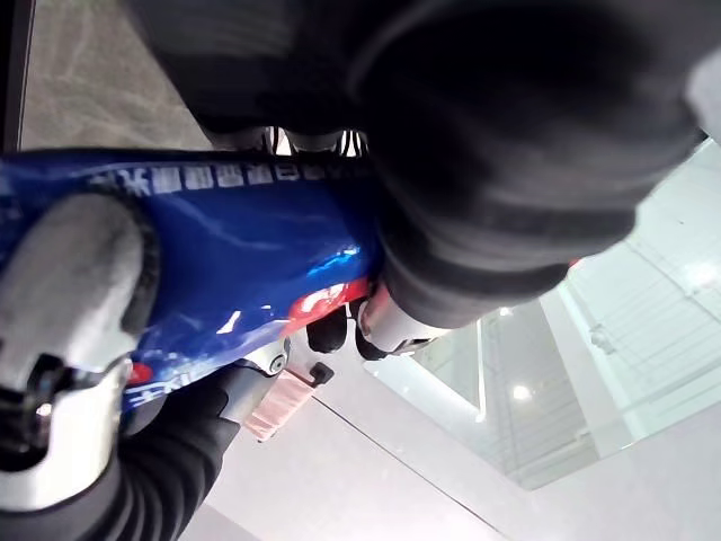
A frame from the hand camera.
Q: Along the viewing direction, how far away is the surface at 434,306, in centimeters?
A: 8.5 centimeters.
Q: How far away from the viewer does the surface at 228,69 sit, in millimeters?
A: 70 millimeters.
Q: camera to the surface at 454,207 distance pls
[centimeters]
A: 6.5 centimeters.
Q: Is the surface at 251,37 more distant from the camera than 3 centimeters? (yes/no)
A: Yes.
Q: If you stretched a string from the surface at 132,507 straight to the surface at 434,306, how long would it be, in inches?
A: 5.1 inches.
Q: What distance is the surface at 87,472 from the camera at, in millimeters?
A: 70 millimeters.
